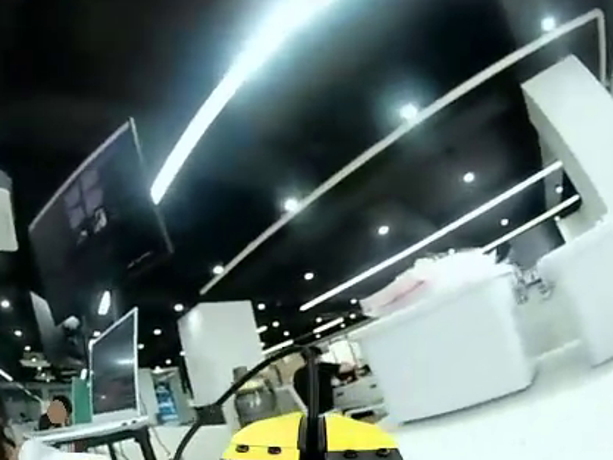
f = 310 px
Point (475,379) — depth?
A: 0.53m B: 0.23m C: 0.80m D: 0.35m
A
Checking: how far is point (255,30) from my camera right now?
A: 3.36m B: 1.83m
B
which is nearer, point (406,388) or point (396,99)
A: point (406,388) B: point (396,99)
A
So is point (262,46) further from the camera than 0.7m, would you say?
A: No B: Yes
B
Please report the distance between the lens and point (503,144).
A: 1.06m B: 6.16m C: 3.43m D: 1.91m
C
